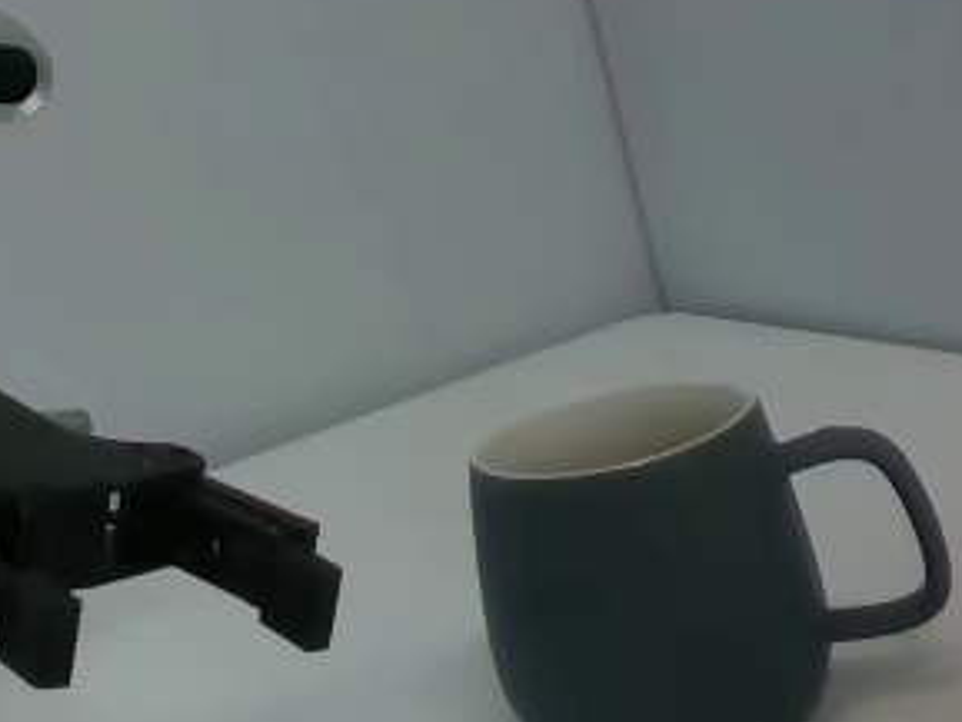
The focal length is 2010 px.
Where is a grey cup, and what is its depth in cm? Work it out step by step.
Pixel: (667, 573)
Opposite edges: (483, 612), (941, 529)
Size in pixels = √((941 − 483)² + (612 − 529)²) = 465 px
Actual size ≈ 13.3 cm
Depth = focal length × actual size / size in pixels = 2010 × 13.3 / 465 = 57.5 cm
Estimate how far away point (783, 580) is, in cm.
53.5
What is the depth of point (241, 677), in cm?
68.7
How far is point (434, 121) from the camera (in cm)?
99.0
